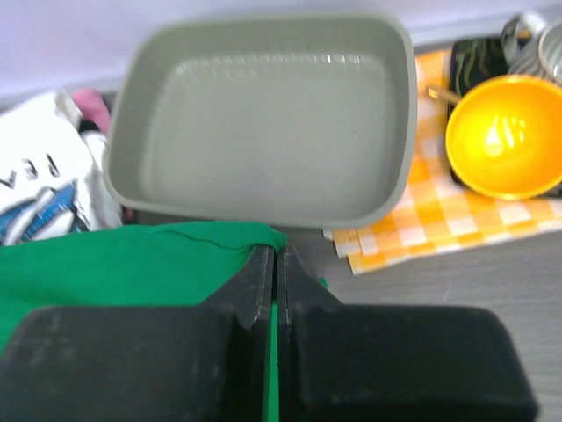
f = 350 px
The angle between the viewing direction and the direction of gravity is 20 deg.
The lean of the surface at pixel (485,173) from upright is 84 deg.
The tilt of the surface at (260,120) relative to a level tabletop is 2 deg.
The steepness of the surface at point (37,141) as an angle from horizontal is 27 deg.
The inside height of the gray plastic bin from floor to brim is 61 mm.
